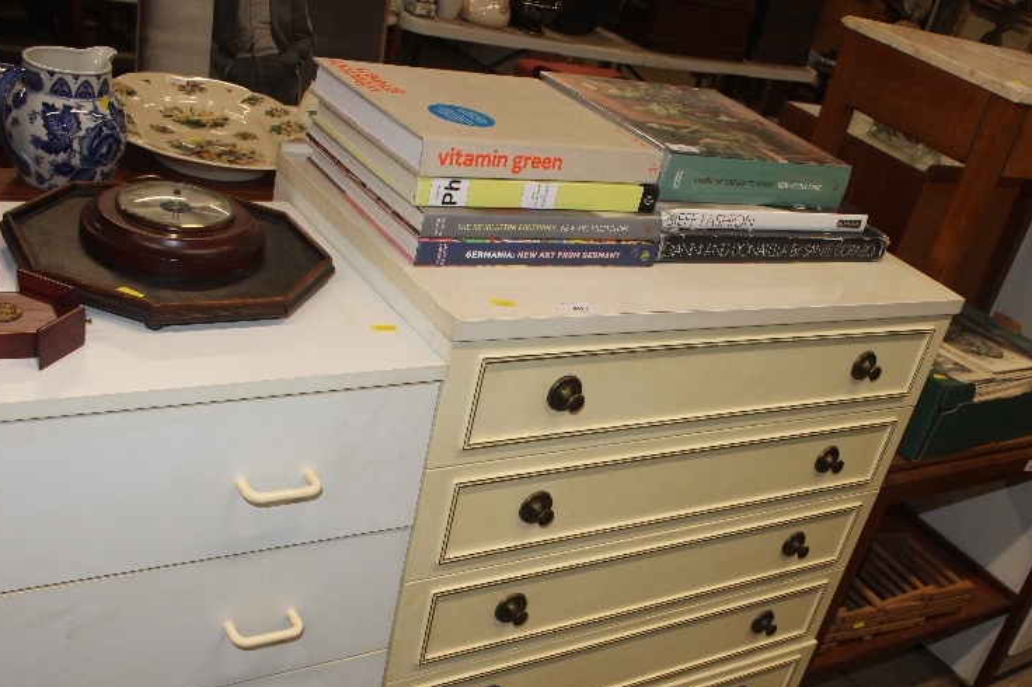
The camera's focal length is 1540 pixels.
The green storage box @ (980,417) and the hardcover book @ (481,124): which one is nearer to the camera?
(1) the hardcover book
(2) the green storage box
(1)
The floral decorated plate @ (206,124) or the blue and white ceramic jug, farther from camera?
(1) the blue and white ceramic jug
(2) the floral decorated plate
(2)
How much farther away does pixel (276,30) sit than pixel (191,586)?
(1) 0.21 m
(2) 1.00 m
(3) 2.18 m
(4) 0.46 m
(2)
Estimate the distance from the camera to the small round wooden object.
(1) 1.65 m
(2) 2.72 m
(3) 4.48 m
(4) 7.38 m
(1)
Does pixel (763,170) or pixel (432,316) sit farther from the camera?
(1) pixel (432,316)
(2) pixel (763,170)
(2)
